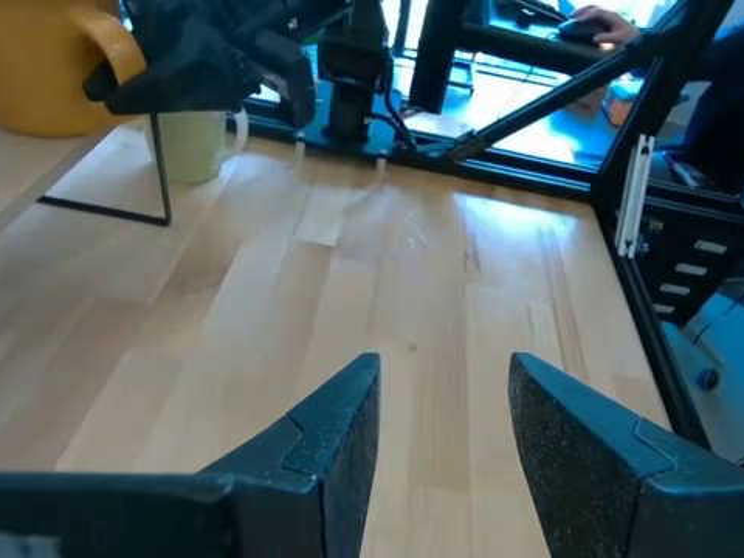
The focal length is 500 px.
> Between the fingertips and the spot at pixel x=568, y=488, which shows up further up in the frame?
The fingertips are further up in the frame.
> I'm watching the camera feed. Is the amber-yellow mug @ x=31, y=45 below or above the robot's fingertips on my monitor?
The amber-yellow mug @ x=31, y=45 appears above the robot's fingertips in the picture.
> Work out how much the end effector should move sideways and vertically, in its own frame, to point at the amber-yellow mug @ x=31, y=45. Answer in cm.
You'd move 23.0 centimeters left and 8.8 centimeters up.
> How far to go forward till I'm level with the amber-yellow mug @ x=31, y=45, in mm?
232 millimeters.
